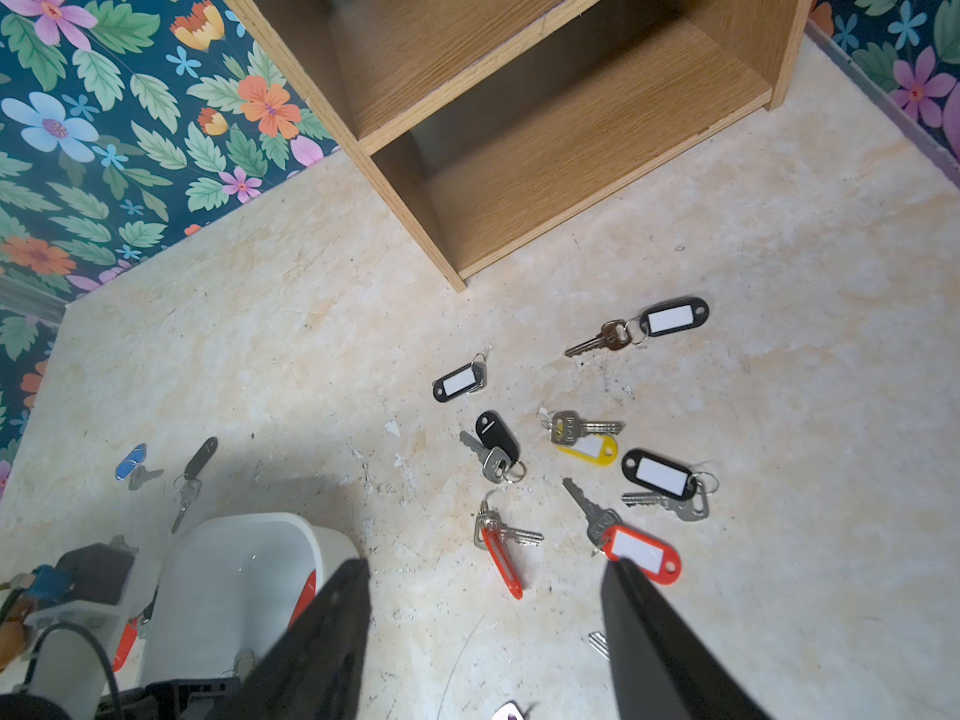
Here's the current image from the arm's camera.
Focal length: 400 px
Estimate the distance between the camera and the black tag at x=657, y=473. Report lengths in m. It's roughly 0.274 m from the lens.
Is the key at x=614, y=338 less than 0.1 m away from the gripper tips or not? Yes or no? No
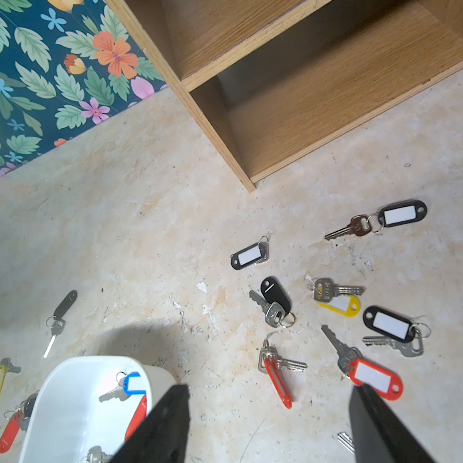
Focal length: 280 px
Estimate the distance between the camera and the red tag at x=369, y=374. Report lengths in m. It's roughly 0.263 m from the lens.
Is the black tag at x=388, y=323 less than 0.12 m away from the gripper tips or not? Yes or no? No
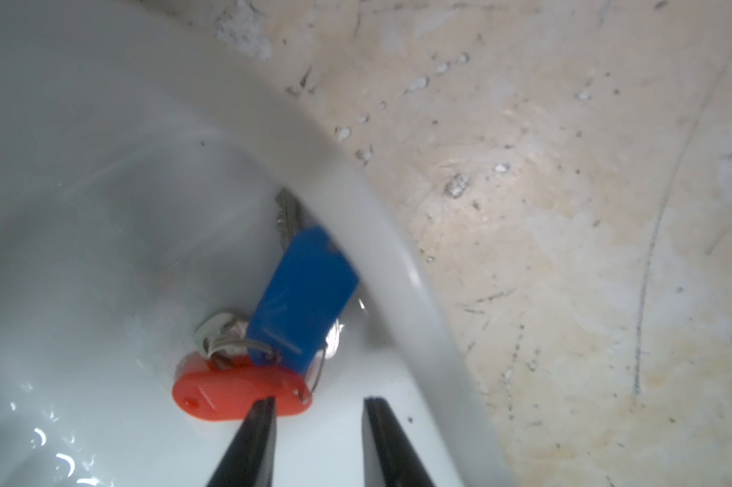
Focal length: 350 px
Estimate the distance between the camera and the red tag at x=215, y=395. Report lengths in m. It's roughly 0.115 m from the lens.
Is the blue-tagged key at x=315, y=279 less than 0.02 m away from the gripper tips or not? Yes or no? No
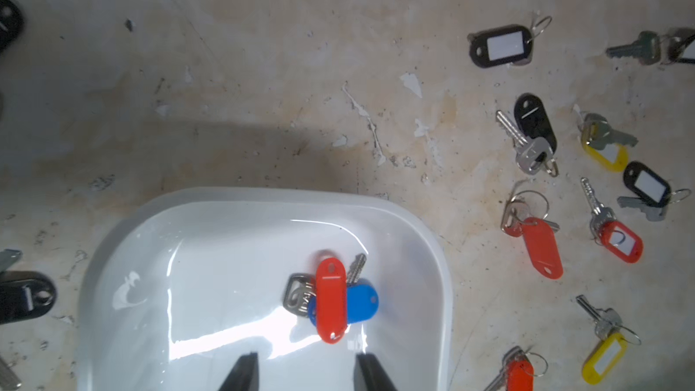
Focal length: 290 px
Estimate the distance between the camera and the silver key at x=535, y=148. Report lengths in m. It's roughly 0.221 m from the lens.
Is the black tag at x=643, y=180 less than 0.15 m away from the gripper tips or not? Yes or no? No
